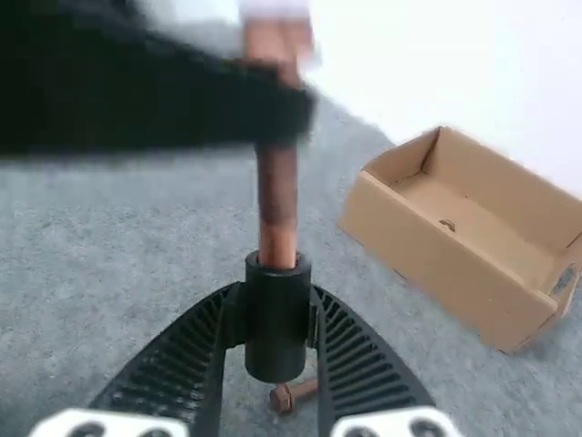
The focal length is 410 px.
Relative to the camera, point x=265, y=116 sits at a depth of 4.1 in.
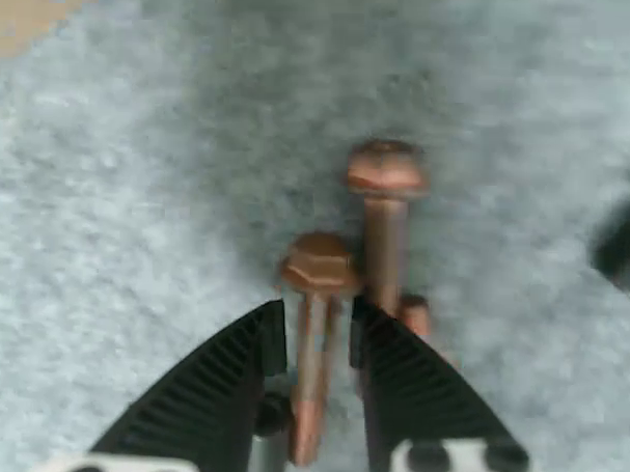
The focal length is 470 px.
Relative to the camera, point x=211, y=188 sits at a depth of 4.7 in.
